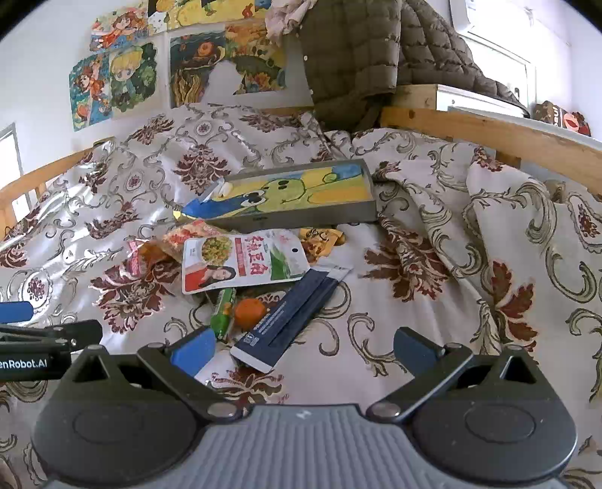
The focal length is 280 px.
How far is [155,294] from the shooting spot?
0.323m

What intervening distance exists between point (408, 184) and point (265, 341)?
0.299 metres

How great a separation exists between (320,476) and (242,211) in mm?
544

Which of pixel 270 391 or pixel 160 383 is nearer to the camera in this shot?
pixel 160 383

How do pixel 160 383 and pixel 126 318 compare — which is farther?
pixel 126 318

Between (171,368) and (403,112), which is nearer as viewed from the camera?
(171,368)

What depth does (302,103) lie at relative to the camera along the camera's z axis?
115.5 cm

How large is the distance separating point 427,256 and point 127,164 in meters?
0.806

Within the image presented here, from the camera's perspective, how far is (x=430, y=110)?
525 millimetres

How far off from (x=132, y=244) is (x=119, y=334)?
0.505ft

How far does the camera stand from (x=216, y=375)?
0.225 meters

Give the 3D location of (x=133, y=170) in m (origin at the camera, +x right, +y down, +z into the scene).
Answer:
(-0.485, -0.257, 0.654)

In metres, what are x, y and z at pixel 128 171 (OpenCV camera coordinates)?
(-0.503, -0.257, 0.653)

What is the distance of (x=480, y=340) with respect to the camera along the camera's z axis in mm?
206

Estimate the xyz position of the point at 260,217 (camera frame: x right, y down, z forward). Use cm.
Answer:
(-7.1, -7.0, 43.9)

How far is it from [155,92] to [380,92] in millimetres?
1002

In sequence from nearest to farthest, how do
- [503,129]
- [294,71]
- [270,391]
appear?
[270,391], [503,129], [294,71]

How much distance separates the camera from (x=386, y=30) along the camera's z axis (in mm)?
575

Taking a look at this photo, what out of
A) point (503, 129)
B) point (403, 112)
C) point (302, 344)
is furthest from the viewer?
point (403, 112)

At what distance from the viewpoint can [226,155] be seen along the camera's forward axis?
28.40 inches

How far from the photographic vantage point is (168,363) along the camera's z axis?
0.242 ft

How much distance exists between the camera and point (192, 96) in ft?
3.387

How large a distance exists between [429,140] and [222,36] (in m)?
1.068
